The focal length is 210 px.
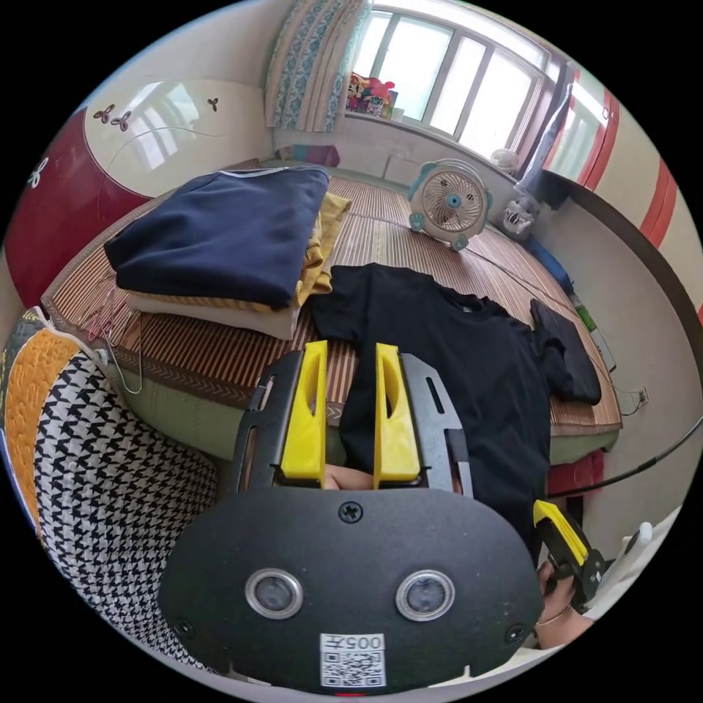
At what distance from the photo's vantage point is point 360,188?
95.0cm

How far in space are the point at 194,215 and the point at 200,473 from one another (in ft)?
1.877

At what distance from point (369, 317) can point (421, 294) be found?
164 mm

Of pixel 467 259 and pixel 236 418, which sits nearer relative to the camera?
pixel 236 418

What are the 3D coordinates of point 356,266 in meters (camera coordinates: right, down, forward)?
(0.007, -0.203, 0.443)

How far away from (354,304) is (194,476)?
1.827 ft

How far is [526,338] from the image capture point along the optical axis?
466mm

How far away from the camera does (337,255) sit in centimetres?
47.0

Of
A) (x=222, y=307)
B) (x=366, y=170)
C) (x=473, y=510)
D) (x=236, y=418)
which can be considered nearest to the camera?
(x=473, y=510)

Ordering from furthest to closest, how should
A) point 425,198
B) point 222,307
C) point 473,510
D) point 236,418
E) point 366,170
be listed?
point 366,170, point 425,198, point 236,418, point 222,307, point 473,510

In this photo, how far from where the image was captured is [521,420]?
0.327m

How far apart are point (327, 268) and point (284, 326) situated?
0.121 metres

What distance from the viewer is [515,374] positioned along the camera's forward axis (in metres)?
0.385

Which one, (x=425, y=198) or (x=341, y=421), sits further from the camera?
(x=425, y=198)

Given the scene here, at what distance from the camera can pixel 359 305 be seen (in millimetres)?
378

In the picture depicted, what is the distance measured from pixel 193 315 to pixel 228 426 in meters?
0.174

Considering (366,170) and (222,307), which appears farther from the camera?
(366,170)

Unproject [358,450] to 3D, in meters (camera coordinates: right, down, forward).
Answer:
(0.007, 0.121, 0.247)

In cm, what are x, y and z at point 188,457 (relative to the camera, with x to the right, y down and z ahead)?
(-38.0, 23.4, 34.8)

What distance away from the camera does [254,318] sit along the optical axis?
0.808 feet

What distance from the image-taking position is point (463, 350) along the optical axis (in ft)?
1.267

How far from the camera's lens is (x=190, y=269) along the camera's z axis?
0.518ft

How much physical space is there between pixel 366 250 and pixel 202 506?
858 millimetres
